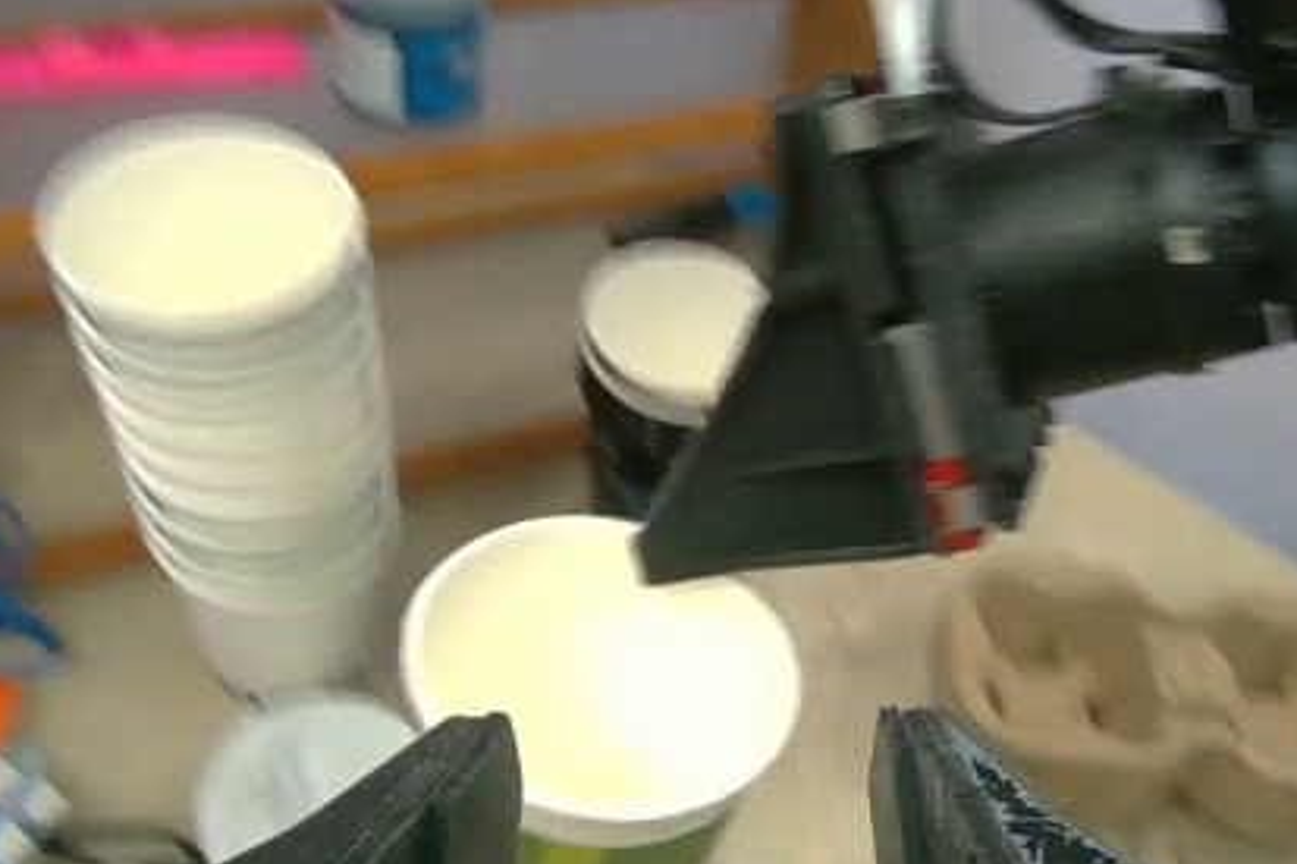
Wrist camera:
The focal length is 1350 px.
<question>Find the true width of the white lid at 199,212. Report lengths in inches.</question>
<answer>roughly 3.5 in</answer>
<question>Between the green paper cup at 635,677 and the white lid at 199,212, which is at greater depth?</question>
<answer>It would be the white lid.</answer>
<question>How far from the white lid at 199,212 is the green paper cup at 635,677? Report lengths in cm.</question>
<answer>About 19.6 cm.</answer>
